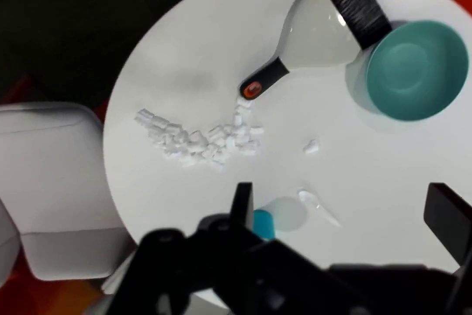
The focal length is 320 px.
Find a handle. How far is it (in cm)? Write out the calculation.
Location: (257, 83)
Endpoints: (241, 95), (283, 63)
Span in the image = √((283 - 241)² + (95 - 63)²) = 53 px
Real span ≈ 9.9 cm
Distance = focal length · real span / span in the image = 320 · 9.9 / 53 = 59.8 cm
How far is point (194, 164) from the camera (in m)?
0.704
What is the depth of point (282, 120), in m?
0.656
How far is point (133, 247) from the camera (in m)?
1.165
